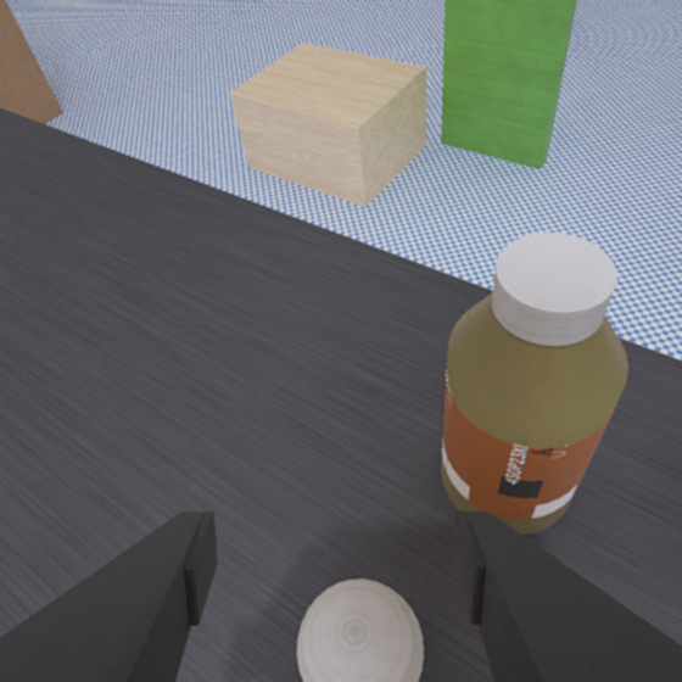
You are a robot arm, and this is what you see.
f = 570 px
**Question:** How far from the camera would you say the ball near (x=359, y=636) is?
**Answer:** 0.17 m or so.

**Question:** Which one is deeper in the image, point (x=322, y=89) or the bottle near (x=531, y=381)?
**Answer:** Point (x=322, y=89) is deeper.

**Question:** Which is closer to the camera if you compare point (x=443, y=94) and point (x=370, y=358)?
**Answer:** Point (x=370, y=358) is closest.

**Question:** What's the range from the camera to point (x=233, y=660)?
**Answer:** I'd estimate 0.20 m.

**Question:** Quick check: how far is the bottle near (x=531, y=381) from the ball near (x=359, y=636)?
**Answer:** Estimated: 0.09 m.

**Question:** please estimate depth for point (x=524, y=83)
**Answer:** Maybe 1.59 m.

